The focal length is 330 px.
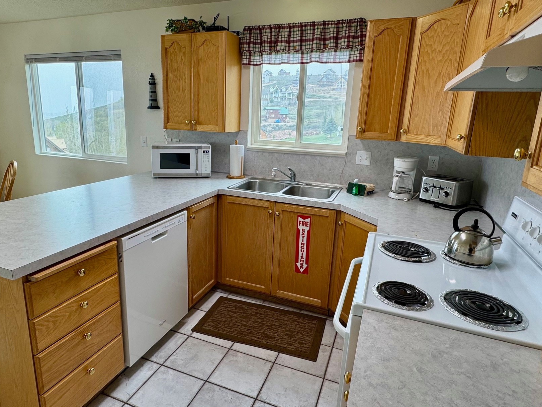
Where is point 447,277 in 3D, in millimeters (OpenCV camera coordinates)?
(645, 272, 1273)

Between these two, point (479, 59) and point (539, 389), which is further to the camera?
point (479, 59)

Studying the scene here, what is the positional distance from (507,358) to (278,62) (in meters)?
2.52

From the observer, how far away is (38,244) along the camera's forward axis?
132 centimetres

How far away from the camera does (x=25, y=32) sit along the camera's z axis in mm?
3574

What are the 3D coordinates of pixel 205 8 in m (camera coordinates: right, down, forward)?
(-0.59, -1.72, 2.89)

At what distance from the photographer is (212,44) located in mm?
2613

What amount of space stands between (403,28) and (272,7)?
1098mm

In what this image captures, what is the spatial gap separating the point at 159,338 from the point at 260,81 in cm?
217

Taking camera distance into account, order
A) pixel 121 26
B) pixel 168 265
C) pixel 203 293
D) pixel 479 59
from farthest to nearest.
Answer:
1. pixel 121 26
2. pixel 203 293
3. pixel 168 265
4. pixel 479 59

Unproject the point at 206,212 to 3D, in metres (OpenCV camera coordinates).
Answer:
(-0.48, 0.06, 2.43)

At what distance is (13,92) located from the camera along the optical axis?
3835mm

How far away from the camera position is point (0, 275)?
1.13m

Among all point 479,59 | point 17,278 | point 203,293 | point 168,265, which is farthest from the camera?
point 203,293

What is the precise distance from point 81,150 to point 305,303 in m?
3.09

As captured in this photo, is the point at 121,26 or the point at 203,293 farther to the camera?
the point at 121,26

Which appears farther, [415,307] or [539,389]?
[415,307]

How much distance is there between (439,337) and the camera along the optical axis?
923 mm

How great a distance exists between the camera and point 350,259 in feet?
7.38

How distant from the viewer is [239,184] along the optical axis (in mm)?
2701

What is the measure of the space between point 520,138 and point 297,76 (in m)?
1.76

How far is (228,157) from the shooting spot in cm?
309

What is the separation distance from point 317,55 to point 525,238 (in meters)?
1.94
